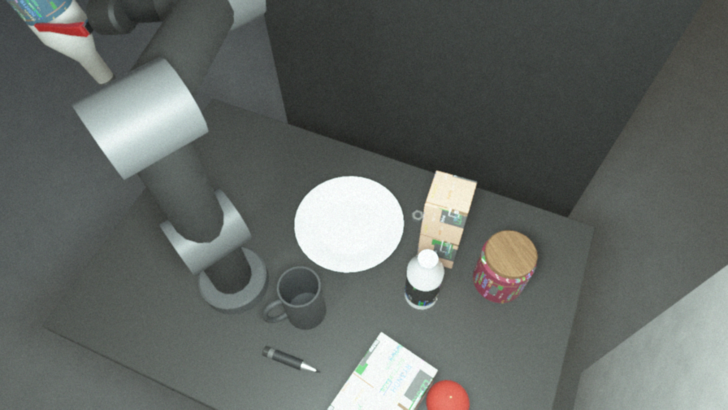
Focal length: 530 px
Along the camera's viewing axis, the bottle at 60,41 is 79.3 centimeters out.
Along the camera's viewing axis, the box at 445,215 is 81.7 centimeters out.
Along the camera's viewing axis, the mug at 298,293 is 93.1 centimeters out.
